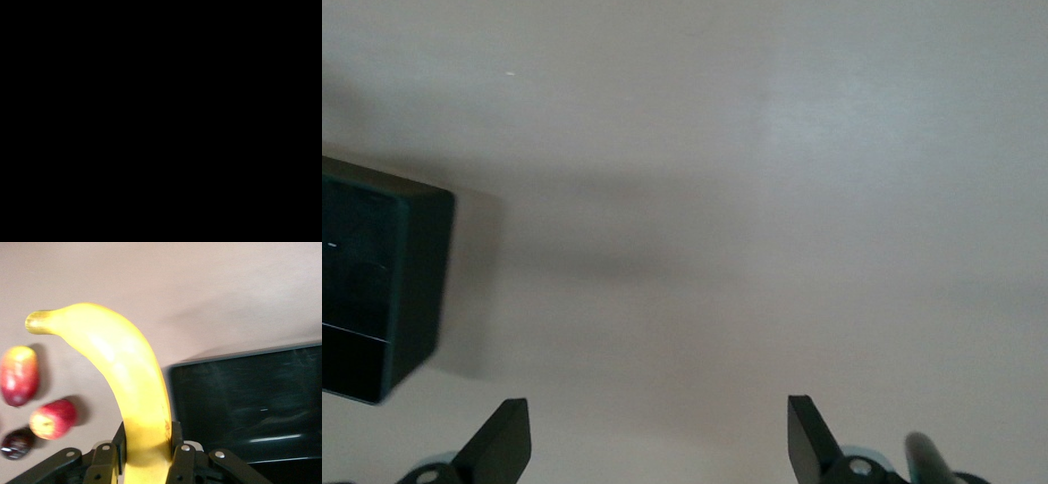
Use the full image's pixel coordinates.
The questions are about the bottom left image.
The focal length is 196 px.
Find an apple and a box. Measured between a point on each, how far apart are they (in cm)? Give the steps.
Apple: at (53, 418), depth ≈ 34.8 cm
Box: at (251, 408), depth ≈ 36.4 cm
Offset in the image plane ≈ 36.5 cm
Depth offset = 36.4 − 34.8 = 1.6 cm
Distance = √(offset in the image plane² + depth offset²) = √(36.5² + 1.6²) = 36.5 cm
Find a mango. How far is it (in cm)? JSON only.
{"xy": [19, 375], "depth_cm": 35.6}
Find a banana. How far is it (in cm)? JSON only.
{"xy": [125, 373], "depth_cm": 12.0}
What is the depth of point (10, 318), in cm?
39.3
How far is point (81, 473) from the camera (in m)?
0.105
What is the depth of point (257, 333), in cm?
34.5
